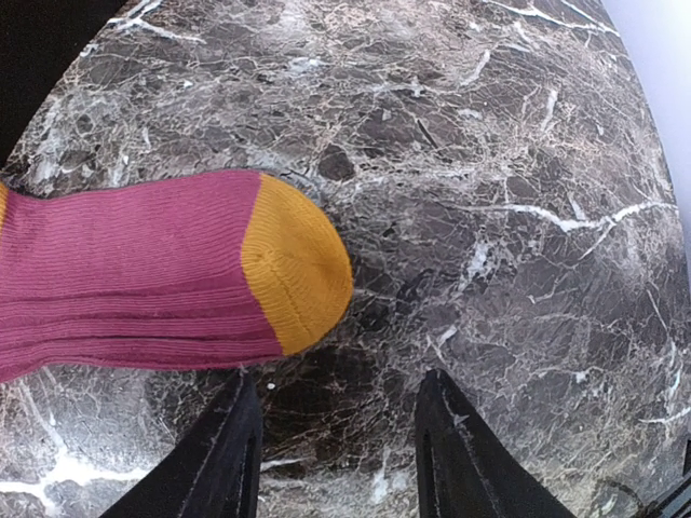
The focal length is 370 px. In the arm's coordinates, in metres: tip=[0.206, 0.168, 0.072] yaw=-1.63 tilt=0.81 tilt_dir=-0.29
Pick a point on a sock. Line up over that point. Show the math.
Sock: at (207, 270)
Where the gripper would land: (303, 364)
Offset right in the picture ~ -0.037 m
Offset up in the picture ~ 0.034 m
Picture right, in the arm's axes = (cos(yaw), sin(yaw)) = (cos(-1.63), sin(-1.63)) = (-0.059, -0.998)
Picture up, in the arm's axes = (-sin(yaw), cos(yaw)) = (0.998, -0.059)
Move = offset right * picture right + offset up * picture up = -0.037 * (-0.059, -0.998) + 0.034 * (0.998, -0.059) = (0.036, 0.035) m
Target = tip + move = (0.206, 0.168) + (0.036, 0.035) = (0.242, 0.203) m
Distance to move = sqrt(0.036**2 + 0.035**2) = 0.050 m
Lined up before the move (within 0.02 m)? 0.050 >= 0.02, so no
